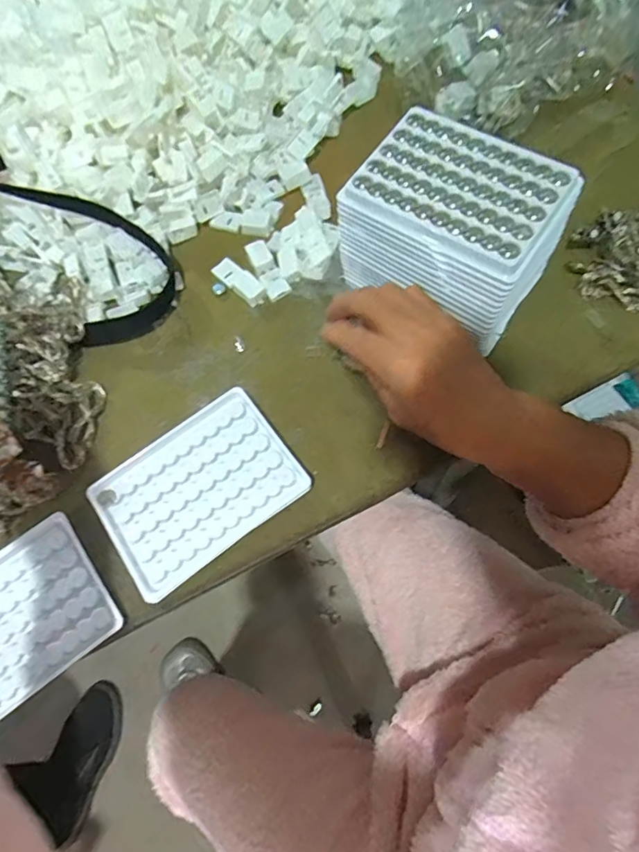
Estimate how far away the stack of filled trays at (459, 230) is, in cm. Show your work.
Edges: (348, 179), (541, 276)
Physical span ~ 15.4 cm
Span in the image = sqrt((541 - 348)**2 + (276 - 179)**2) = 216 px
Focal length ~ 490 px
Distance = focal length * physical span / span in the image = 490 * 15.4 / 216 = 34.9 cm
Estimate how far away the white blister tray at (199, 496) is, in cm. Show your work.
Edges: (115, 550), (277, 432)
Physical span ~ 13.9 cm
Span in the image = sqrt((277 - 115)**2 + (550 - 432)**2) = 200 px
Distance = focal length * physical span / span in the image = 490 * 13.9 / 200 = 34.1 cm
